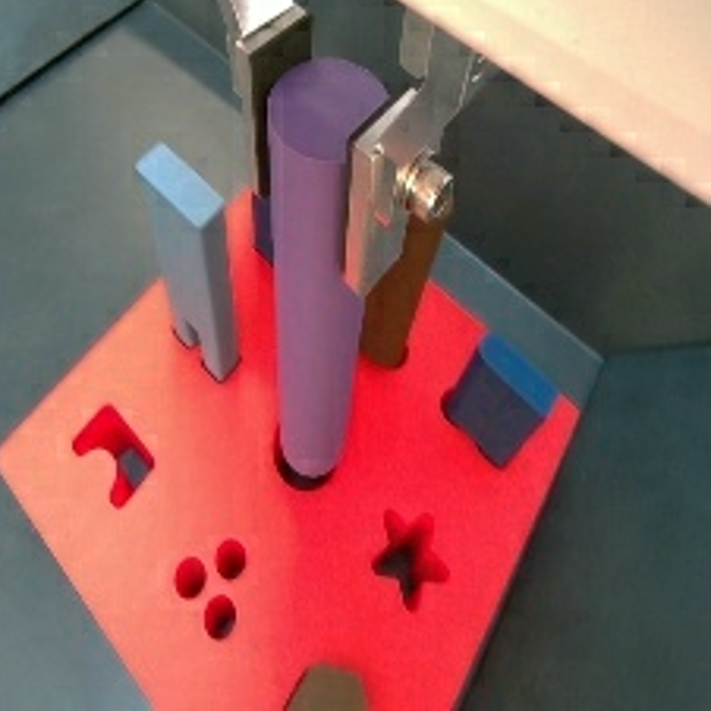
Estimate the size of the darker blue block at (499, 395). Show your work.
Actual size ≈ 4.8 cm
Opposite edges: (466, 434), (527, 365)
Size in the image = sqrt((527 - 466)^2 + (434 - 365)^2) = 92 px
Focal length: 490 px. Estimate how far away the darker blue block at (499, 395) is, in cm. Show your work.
Distance from the camera = focal length * actual size / size in the image = 490 * 4.8 / 92 = 25.6 cm
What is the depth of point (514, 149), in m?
0.320
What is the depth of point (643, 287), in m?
0.308
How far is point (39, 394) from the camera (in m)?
0.324
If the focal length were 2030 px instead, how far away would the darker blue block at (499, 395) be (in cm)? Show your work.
Distance from the camera = focal length * actual size / size in the image = 2030 * 4.8 / 92 = 105.9 cm
